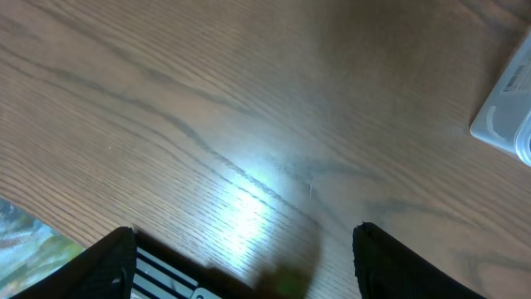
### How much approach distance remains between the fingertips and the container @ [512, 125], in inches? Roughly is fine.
5 inches.

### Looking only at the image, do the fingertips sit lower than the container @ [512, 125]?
Yes.

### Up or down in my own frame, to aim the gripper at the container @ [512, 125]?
Down.

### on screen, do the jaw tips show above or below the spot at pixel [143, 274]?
Above.

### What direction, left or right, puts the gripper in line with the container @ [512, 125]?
Right.

